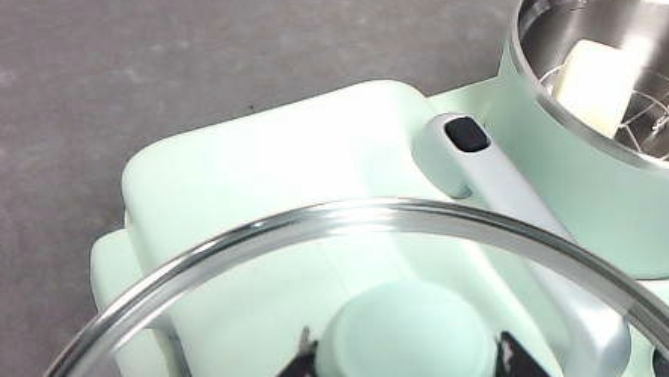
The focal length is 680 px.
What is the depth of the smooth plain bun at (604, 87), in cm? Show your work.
Actual size: about 3.9 cm
Endpoints: (563, 64), (629, 102)
Apparent size = sqrt((629 - 563)^2 + (102 - 64)^2) = 76 px
Depth = focal length * actual size / apparent size = 680 * 3.9 / 76 = 34.9 cm
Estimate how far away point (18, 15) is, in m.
0.502
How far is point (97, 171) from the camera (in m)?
0.426
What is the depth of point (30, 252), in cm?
38.6
